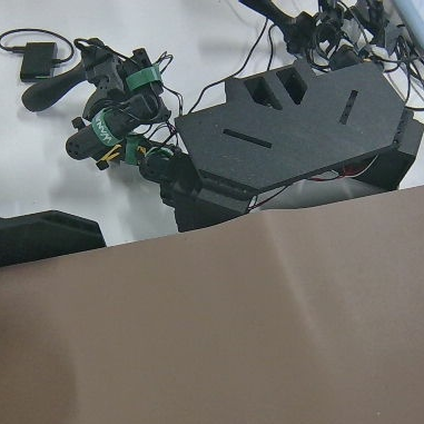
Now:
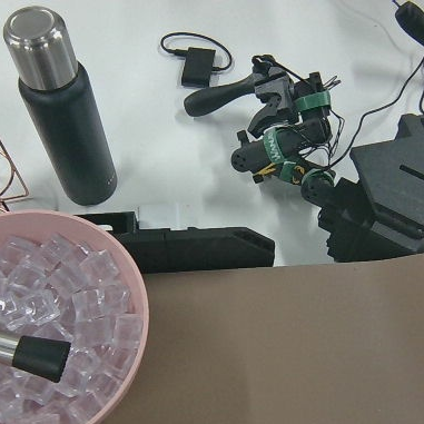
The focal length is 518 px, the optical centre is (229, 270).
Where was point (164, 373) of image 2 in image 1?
out of view
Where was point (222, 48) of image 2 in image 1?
[63, 40]
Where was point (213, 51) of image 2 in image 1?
[52, 44]
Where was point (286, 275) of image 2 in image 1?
[113, 255]
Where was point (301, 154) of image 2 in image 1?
[139, 133]
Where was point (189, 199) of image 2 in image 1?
[35, 196]
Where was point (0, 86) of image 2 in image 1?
out of view
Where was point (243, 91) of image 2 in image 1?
[77, 79]
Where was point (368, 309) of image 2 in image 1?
[199, 277]
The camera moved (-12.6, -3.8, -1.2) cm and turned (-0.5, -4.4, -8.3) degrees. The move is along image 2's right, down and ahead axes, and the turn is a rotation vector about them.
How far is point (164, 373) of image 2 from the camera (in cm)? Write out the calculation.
In image 1: out of view, so can't triangulate
Depth ≈ 46.8 cm
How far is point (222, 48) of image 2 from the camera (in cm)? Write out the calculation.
In image 1: (63, 40)
Lens distortion: small
Without the rotation = (63, 40) rotated by (0.5, 4.4, 8.3) degrees = (140, 21)
Parallax in x = 140 - 222 = -82 px
Pixels from centre = 140 - 229 = -89 px
Depth = (focal length · move right - pixels from centre · move ahead) / parallax = (518 · (-12.6) - (-89) · (-1.2)) / (-82) = (-6526.8 - 106.8) / (-82) = -6633.6 / (-82) = 80.9 cm
